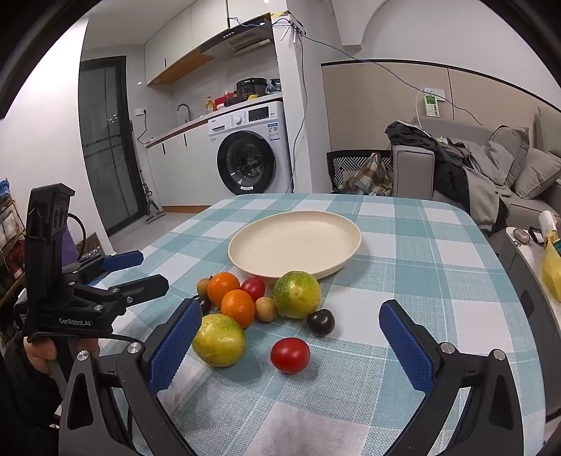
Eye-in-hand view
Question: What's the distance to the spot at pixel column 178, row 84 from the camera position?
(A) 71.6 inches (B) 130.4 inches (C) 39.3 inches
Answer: (A)

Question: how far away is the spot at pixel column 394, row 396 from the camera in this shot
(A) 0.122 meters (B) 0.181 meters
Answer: (A)

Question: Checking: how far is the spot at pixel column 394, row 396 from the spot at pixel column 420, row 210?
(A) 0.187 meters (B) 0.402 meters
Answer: (B)

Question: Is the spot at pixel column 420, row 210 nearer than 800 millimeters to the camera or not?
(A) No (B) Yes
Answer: (B)

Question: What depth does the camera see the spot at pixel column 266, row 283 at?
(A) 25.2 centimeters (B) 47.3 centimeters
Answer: (A)

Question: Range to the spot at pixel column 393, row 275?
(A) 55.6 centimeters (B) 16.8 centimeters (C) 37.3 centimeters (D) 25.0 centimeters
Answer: (D)

